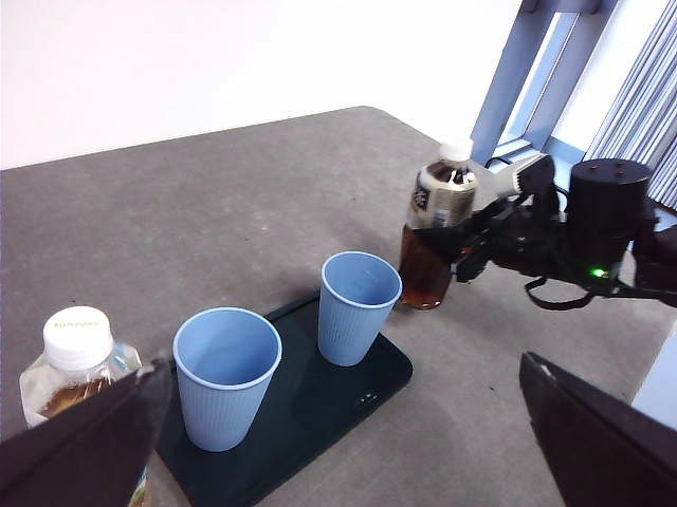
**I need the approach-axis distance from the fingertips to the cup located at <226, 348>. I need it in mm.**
The gripper's remaining advance to be level with the cup located at <226, 348> is 265 mm.

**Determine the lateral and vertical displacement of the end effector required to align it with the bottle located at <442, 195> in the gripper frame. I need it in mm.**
The sideways and vertical offset from the gripper's axis to the bottle located at <442, 195> is 99 mm right and 47 mm down.

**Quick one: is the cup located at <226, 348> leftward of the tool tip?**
yes

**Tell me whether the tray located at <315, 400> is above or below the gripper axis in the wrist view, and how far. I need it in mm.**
Looking through the wrist camera, the vertical separation between the gripper's forward line and the tray is 242 mm down.

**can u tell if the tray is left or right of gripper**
For alignment with the tray, the direction of travel is left.

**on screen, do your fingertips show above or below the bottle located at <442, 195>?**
The fingertips appear below the bottle located at <442, 195> in the photo.

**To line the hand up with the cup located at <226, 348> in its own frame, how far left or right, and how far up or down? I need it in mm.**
In gripper coordinates, pointing the fingers straight at the cup located at <226, 348> calls for a shift of 107 mm left and 156 mm down.

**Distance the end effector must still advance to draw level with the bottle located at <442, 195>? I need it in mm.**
The approach-axis offset between the TCP and the bottle located at <442, 195> is 387 mm.

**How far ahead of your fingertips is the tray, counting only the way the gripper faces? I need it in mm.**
Along where the gripper points, the separation between its tips and the tray is 303 mm.

